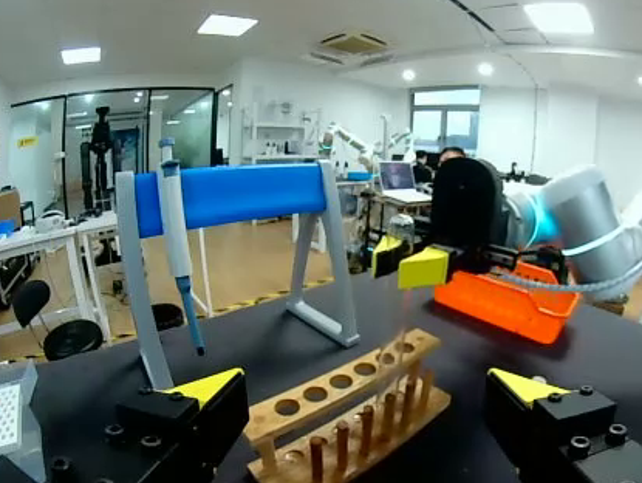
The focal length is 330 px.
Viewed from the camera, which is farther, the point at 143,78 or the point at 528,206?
the point at 143,78

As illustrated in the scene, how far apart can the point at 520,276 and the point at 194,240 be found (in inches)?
149.96

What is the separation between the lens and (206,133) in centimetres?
561.3

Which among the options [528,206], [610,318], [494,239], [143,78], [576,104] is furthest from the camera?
[143,78]

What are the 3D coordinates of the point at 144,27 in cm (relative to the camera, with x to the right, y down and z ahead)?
(-215.0, -247.9, 281.9)

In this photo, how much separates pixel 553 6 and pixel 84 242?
3.809 meters

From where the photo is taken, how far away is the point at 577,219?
319 millimetres

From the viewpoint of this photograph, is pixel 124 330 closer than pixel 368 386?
No

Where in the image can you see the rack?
(341, 417)

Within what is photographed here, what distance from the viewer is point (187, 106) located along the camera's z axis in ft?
17.263

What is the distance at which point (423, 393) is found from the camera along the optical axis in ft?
1.029

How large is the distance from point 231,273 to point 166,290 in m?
0.616

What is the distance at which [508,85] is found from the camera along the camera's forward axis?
14.305 feet

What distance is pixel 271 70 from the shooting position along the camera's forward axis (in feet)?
14.942

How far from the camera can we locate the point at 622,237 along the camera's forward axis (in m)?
0.282

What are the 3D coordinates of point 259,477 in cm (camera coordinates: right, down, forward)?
(-6.4, 21.3, 24.1)

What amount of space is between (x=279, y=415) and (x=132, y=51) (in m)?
5.067

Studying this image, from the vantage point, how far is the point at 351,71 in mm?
4806
